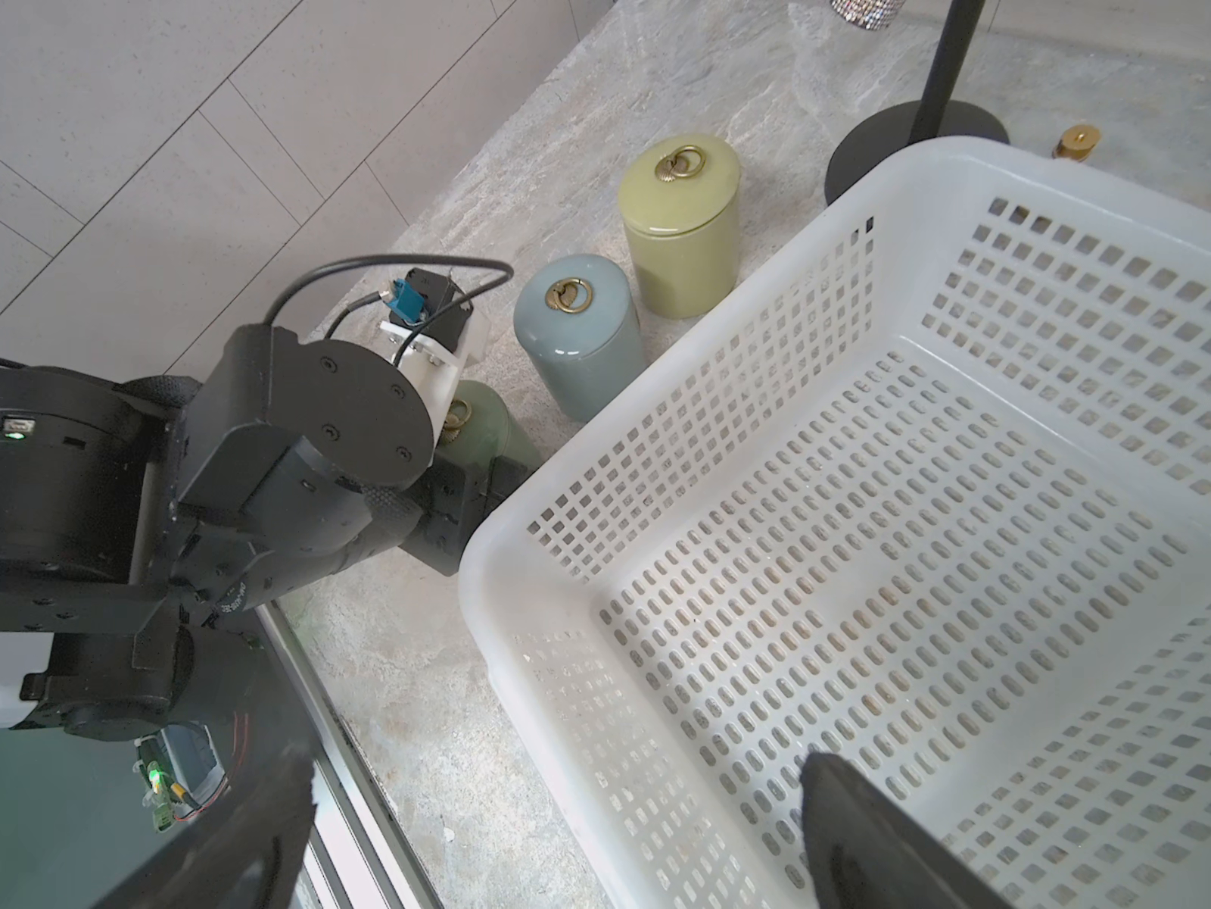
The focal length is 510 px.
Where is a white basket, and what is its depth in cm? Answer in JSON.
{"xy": [916, 535], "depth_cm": 29.7}
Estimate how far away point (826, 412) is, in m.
0.34
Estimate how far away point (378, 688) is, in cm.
38.4
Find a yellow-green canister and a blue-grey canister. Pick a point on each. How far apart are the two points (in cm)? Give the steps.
Yellow-green canister: pixel (678, 184), depth: about 32.5 cm
Blue-grey canister: pixel (577, 329), depth: about 31.7 cm
Gap across the image: about 11.0 cm
Depth gap = 32.5 - 31.7 = 0.8 cm
Distance = sqrt(gap across the image^2 + depth gap^2) = sqrt(11.0^2 + 0.8^2) = 11.0 cm
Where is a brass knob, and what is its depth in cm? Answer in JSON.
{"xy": [1082, 137], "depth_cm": 30.4}
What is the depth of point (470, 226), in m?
0.55
